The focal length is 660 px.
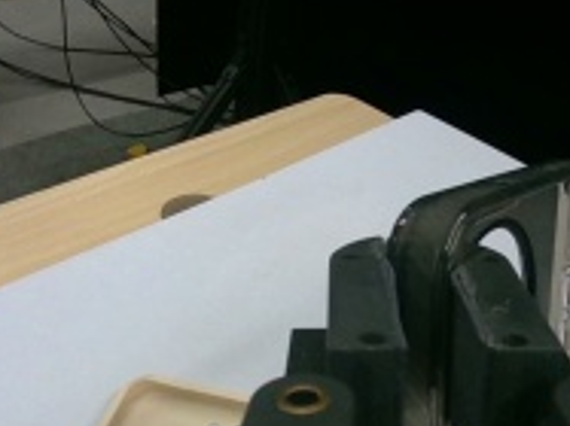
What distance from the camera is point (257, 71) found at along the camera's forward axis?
1511 millimetres

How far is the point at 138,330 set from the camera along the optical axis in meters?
0.362

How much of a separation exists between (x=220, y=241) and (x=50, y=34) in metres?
1.983

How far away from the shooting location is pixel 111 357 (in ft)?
1.133

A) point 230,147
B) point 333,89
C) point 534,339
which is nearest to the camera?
point 534,339

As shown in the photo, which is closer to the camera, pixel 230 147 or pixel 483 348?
pixel 483 348

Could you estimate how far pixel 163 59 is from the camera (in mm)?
1591

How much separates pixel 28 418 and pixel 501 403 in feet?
0.937

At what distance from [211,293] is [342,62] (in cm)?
107.5

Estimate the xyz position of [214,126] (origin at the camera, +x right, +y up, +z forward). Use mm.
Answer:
(-156, 198, 1562)

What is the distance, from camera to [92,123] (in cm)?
183.5

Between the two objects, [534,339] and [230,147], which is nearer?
[534,339]

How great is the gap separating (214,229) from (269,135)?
0.171m

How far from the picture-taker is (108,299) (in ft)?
1.242

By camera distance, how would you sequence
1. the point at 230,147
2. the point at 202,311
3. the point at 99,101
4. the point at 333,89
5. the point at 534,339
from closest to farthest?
the point at 534,339, the point at 202,311, the point at 230,147, the point at 333,89, the point at 99,101

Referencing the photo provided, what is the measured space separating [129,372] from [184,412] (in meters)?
0.038

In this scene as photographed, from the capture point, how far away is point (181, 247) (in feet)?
1.378

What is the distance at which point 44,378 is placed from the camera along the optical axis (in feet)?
1.086

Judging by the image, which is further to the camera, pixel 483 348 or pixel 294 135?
pixel 294 135

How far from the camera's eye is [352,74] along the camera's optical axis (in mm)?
1383

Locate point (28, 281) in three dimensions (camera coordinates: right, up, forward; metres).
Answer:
(-0.142, -0.039, 0.385)

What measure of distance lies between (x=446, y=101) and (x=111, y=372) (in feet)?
3.312

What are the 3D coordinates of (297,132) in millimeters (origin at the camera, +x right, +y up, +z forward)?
(13, 71, 595)
